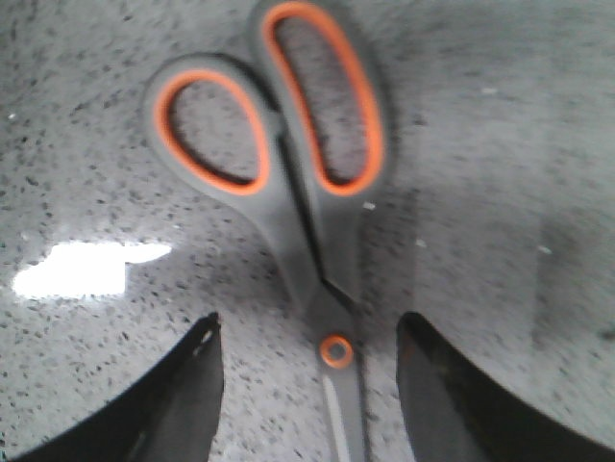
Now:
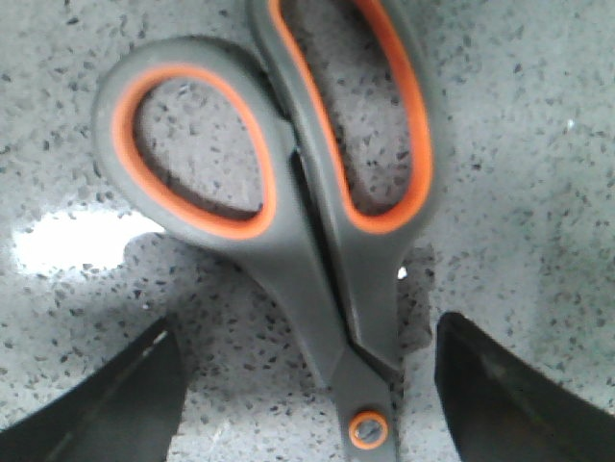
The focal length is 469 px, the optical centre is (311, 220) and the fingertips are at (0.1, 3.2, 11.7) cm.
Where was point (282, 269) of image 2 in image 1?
[271, 217]
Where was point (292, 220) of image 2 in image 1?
[278, 182]
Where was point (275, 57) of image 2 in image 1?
[268, 67]
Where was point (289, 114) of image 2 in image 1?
[278, 107]
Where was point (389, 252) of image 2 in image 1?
[351, 210]
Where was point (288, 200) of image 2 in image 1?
[276, 168]
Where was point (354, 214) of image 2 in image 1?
[325, 181]
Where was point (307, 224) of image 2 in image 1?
[290, 188]
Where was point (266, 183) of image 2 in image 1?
[261, 156]
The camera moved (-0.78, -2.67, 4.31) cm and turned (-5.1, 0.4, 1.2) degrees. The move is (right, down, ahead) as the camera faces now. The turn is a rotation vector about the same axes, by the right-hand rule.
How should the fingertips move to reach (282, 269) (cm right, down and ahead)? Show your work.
In image 1: (271, 217)
Lens distortion: small
With the camera's turn undone = (271, 217) rotated by (5.1, -0.4, -1.2) degrees = (267, 176)
Parallax in y = 176 - 269 = -93 px
Pixels from centre = 176 - 220 = -44 px
Depth = (focal length * move down - pixels from centre * move ahead) / parallax = (469 * (-2.67) - (-44) * 4.31) / (-93) = (-1252.23 - (-189.64)) / (-93) = -1062.59 / (-93) = 11.4 cm
Right of the camera = (x - centre x) * depth / focal length = (282 - 311) * 11.4 / 469 = -0.7 cm
Down from the camera = (y - centre y) * depth / focal length = (269 - 220) * 11.4 / 469 = 1.2 cm
Offset = (right, down, depth) - fingertips = (-0.7, 1.2, 11.4) - (0.1, 3.2, 11.7) = (-0.8, -2.0, -0.3) cm
Between the fingers? no
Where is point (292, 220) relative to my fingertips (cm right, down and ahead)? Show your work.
In image 1: (278, 182)
Lens distortion: small
With the camera's turn undone = (278, 182) rotated by (5.1, -0.4, -1.2) degrees = (273, 140)
Parallax in y = 140 - 220 = -80 px
Pixels from centre = 140 - 220 = -80 px
Depth = (focal length * move down - pixels from centre * move ahead) / parallax = (469 * (-2.67) - (-80) * 4.31) / (-80) = (-1252.23 - (-344.8)) / (-80) = -907.43 / (-80) = 11.3 cm
Right of the camera = (x - centre x) * depth / focal length = (292 - 311) * 11.3 / 469 = -0.5 cm
Down from the camera = (y - centre y) * depth / focal length = (220 - 220) * 11.3 / 469 = 0.0 cm
Offset = (right, down, depth) - fingertips = (-0.5, 0.0, 11.3) - (0.1, 3.2, 11.7) = (-0.6, -3.2, -0.4) cm
Between the fingers? no
